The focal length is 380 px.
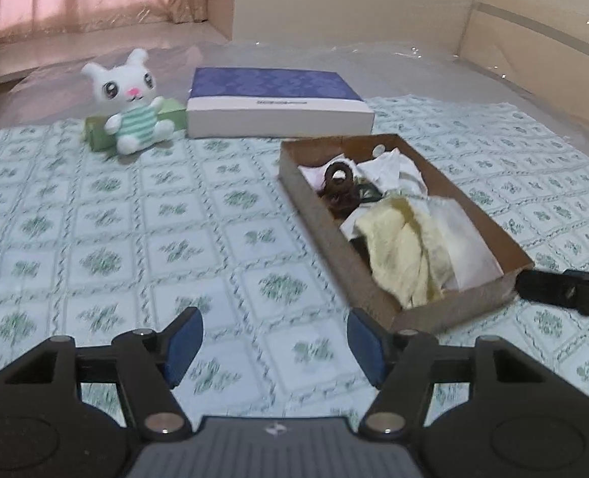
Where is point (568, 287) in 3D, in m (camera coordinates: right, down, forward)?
(0.143, 0.027, 0.158)

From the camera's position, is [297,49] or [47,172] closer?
[47,172]

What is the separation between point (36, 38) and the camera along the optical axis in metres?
1.50

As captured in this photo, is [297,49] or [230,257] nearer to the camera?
[230,257]

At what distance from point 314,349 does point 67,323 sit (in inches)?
10.02

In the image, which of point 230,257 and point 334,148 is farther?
point 334,148

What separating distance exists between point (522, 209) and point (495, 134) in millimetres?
361

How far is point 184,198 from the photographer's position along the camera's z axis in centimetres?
52.0

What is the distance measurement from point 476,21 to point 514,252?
1.74 meters

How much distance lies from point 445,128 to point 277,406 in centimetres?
75.0

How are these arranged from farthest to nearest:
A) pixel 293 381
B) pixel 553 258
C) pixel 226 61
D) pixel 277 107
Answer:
pixel 226 61 → pixel 277 107 → pixel 553 258 → pixel 293 381

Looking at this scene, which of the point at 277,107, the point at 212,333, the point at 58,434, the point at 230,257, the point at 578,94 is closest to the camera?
the point at 58,434

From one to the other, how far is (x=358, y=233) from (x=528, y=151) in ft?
2.25

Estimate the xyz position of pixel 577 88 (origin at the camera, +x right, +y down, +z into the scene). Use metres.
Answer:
(1.178, -0.596, 1.133)

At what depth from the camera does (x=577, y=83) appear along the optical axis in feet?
3.69

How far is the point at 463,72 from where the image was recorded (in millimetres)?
1379

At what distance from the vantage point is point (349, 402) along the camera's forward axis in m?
0.32

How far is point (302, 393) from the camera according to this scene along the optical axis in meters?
0.32

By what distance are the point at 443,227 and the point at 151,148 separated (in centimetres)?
49.6

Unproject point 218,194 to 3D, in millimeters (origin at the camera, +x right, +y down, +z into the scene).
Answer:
(-110, -65, 538)

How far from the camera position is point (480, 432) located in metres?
0.05

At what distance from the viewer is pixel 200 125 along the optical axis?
2.127 feet

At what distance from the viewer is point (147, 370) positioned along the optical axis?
0.248 feet
